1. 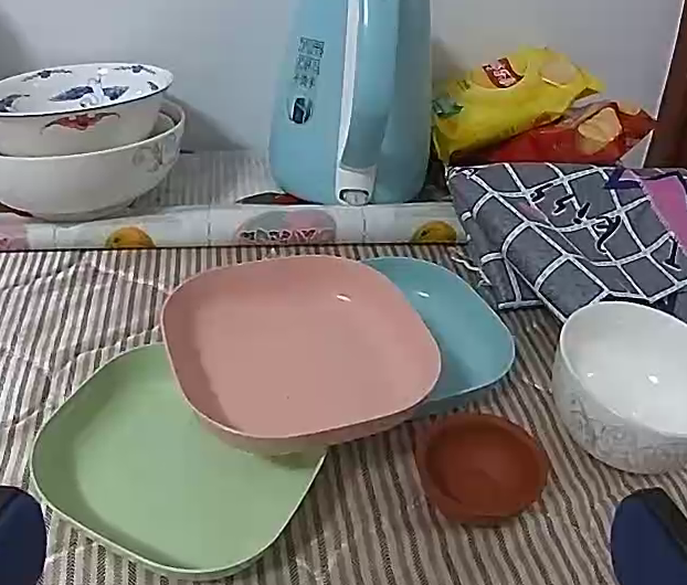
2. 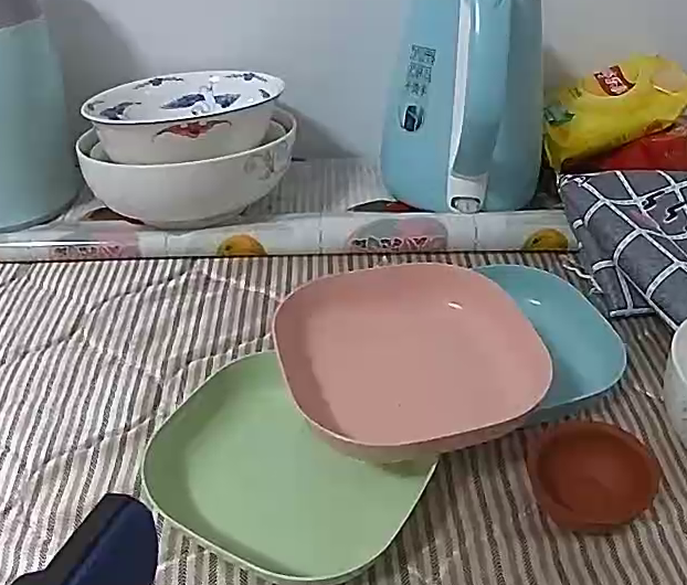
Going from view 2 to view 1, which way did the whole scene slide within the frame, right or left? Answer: left
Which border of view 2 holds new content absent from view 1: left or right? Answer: left
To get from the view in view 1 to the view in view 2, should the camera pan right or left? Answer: left
